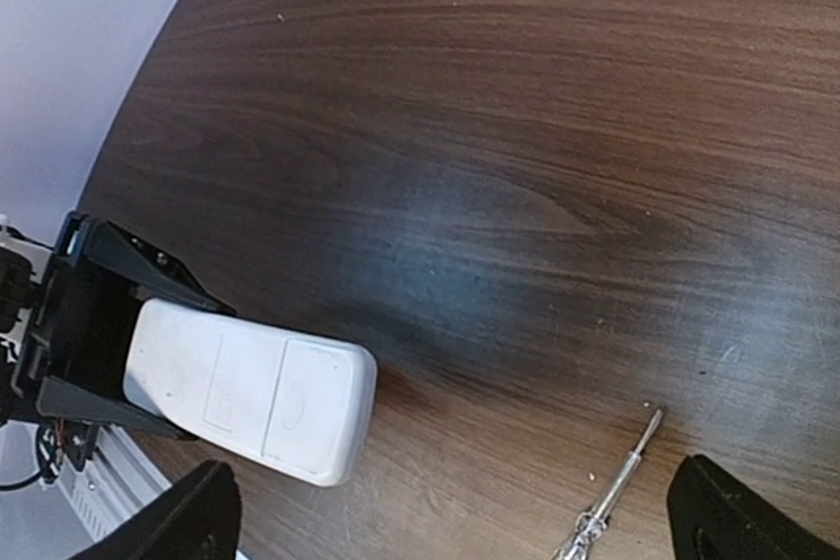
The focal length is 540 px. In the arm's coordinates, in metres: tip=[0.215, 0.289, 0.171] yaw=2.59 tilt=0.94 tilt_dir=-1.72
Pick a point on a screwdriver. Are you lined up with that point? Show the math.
Screwdriver: at (598, 523)
Going straight down, the gripper lands at: (619, 454)
Gap right in the image ≈ -0.011 m
Gap up in the image ≈ -0.032 m
Image right, in the arm's axes = (cos(yaw), sin(yaw)) = (cos(2.59), sin(2.59)) = (-0.852, 0.524)
Image up, in the arm's axes = (-sin(yaw), cos(yaw)) = (-0.524, -0.852)
Move = gap right · image right + gap up · image up = -0.011 · (-0.852, 0.524) + (-0.032) · (-0.524, -0.852) = (0.026, 0.021) m
Goal = tip + move = (0.215, 0.289) + (0.026, 0.021) = (0.241, 0.310) m
Distance to move = √(0.026² + 0.021²) = 0.033 m
Lined up (within 0.02 m)? 0.033 ≥ 0.02, so no
